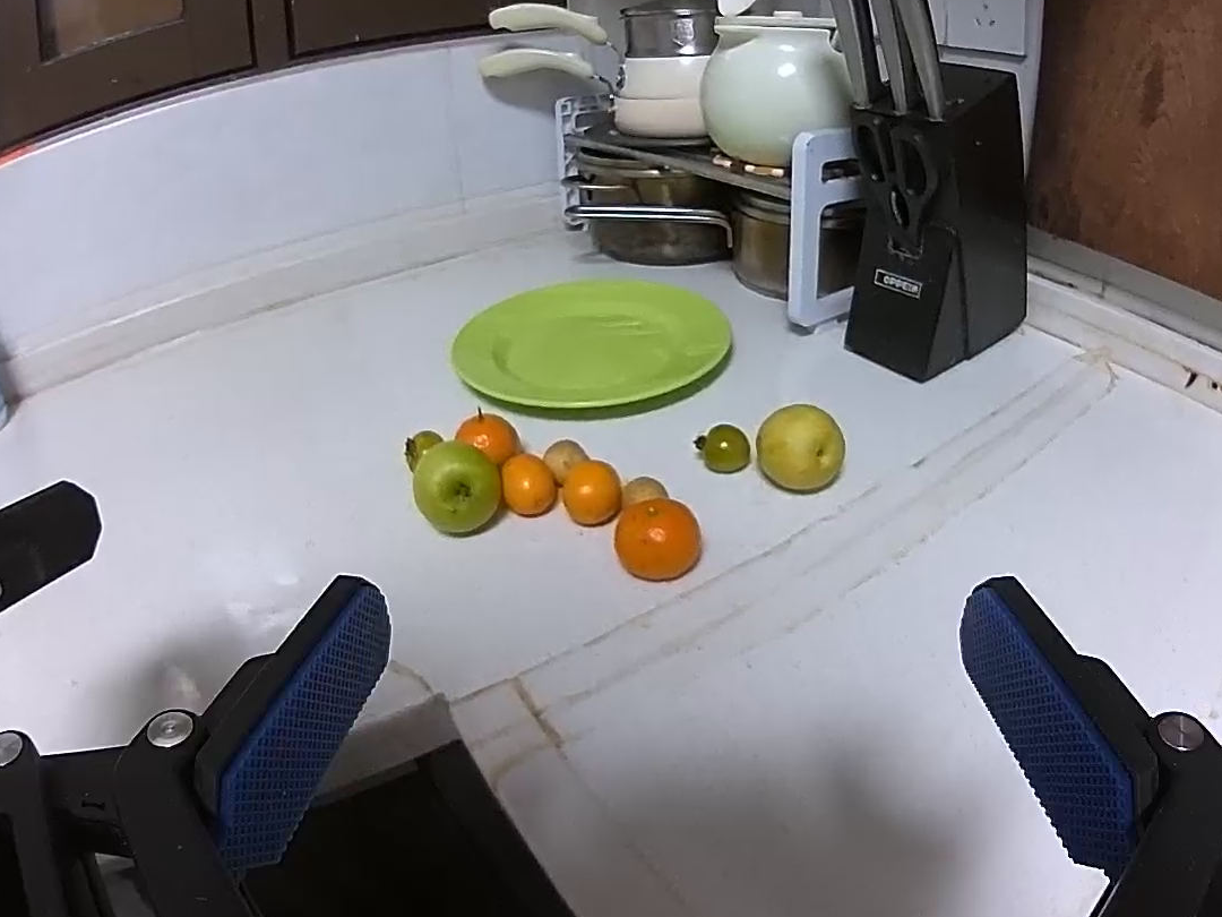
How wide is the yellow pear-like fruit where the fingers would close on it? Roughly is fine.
2 inches
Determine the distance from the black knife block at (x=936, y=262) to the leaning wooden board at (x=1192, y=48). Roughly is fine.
11 inches
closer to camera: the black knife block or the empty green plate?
the black knife block
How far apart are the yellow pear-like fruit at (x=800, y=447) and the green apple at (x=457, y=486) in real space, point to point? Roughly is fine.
7 inches
